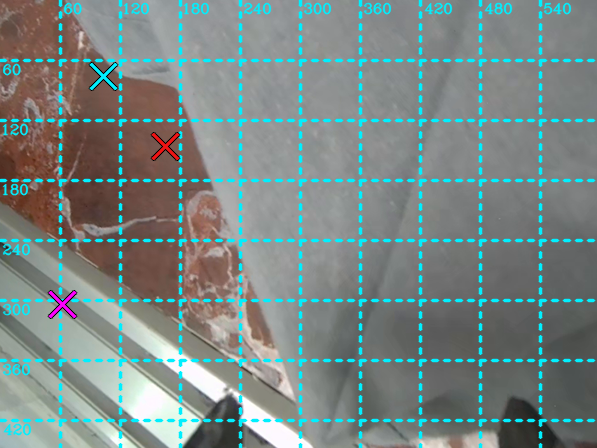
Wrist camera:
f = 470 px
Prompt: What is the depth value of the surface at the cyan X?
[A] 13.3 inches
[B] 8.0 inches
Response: [B]

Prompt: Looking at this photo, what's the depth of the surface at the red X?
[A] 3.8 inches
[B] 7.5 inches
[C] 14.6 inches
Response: [B]

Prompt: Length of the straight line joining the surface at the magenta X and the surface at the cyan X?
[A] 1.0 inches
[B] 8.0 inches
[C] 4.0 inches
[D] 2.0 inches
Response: [C]

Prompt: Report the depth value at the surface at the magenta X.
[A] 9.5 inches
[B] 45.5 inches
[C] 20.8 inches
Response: [A]

